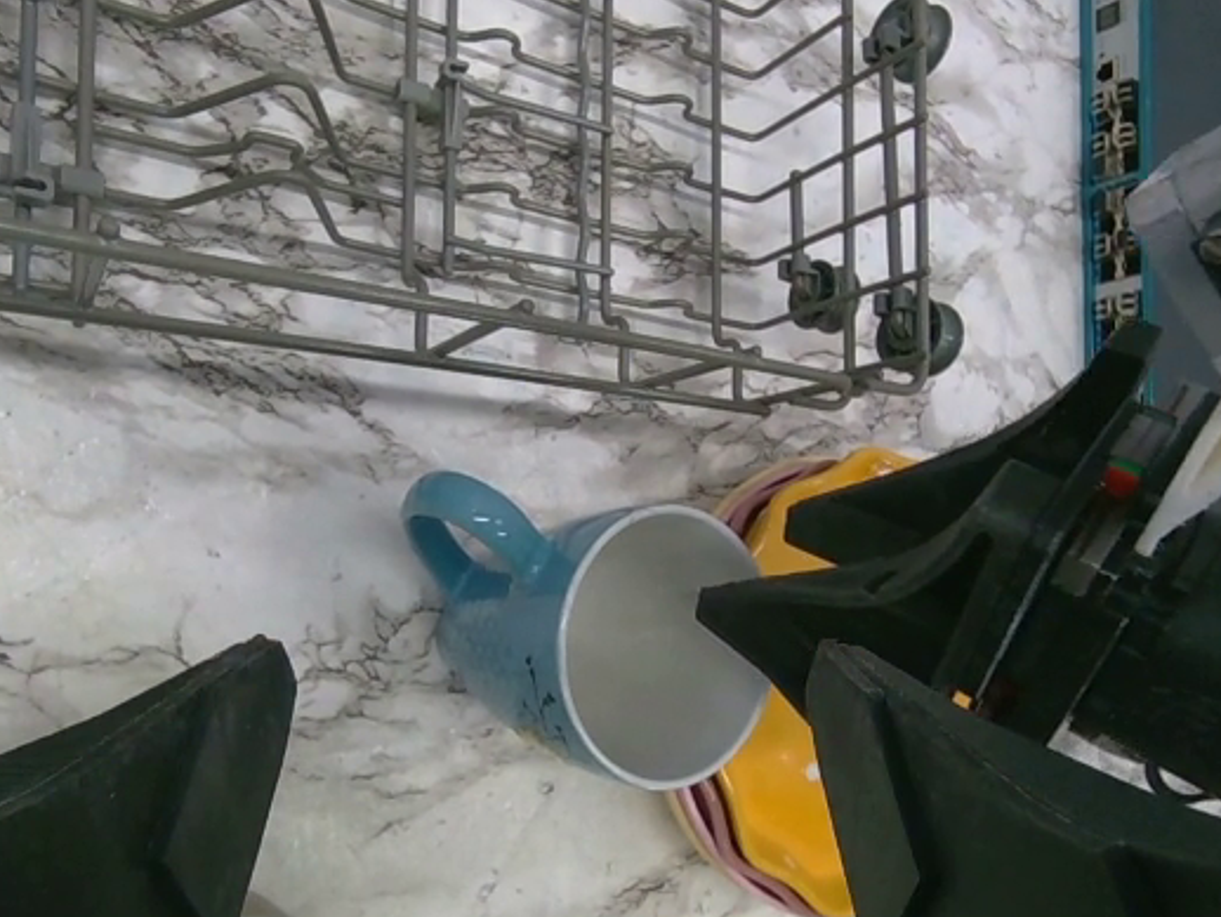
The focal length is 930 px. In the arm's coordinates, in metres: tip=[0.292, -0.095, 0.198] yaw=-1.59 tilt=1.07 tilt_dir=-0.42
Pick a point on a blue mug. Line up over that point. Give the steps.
Blue mug: pixel (625, 673)
Going straight down, the gripper lands at: (244, 639)
Gap right in the image ~ 0.102 m
Gap up in the image ~ -0.011 m
Image right, in the arm's axes = (cos(yaw), sin(yaw)) = (cos(-1.59), sin(-1.59)) = (-0.019, -1.000)
Image up, in the arm's axes = (-sin(yaw), cos(yaw)) = (1.000, -0.019)
Move = gap right * image right + gap up * image up = 0.102 * (-0.019, -1.000) + (-0.011) * (1.000, -0.019) = (-0.013, -0.102) m
New position = tip + move = (0.292, -0.095) + (-0.013, -0.102) = (0.279, -0.197) m
Length of the move = sqrt((-0.013)**2 + (-0.102)**2) = 0.103 m
Lined up before the move (within 0.02 m)? 0.103 >= 0.02, so no
